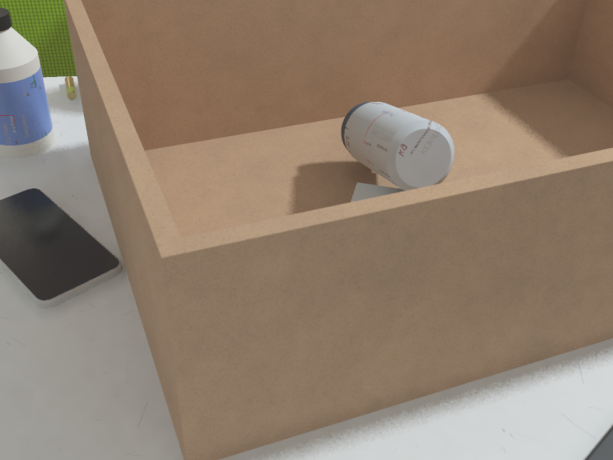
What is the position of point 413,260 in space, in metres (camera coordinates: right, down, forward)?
(0.062, 0.018, 0.427)

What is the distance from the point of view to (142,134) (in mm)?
749

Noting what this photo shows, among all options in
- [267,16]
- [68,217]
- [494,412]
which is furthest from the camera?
[267,16]

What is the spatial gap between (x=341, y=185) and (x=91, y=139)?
242 mm

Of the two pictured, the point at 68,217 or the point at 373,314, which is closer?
the point at 373,314

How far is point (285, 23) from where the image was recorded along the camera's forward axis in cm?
73.8

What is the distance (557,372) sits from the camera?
1.747 ft

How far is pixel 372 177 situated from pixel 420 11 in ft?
0.653

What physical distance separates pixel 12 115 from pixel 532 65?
59.4 centimetres

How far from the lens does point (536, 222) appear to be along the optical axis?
0.449 meters

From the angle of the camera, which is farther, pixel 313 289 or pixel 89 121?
pixel 89 121

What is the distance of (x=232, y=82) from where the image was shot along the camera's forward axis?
0.753m

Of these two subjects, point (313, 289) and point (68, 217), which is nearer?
point (313, 289)

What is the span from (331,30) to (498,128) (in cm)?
21.7

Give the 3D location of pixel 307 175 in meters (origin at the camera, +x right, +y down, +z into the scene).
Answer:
(0.001, -0.054, 0.730)

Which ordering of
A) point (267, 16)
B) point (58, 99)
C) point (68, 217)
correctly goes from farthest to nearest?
point (58, 99)
point (267, 16)
point (68, 217)

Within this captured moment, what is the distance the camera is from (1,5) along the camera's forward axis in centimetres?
238.0

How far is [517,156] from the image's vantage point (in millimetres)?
769

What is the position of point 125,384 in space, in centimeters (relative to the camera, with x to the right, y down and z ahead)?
(-12.6, 10.8, 51.4)

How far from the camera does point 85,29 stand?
1.920 feet

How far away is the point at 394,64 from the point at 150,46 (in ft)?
0.894

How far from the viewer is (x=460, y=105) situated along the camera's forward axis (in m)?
0.860

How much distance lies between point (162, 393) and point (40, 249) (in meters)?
0.192
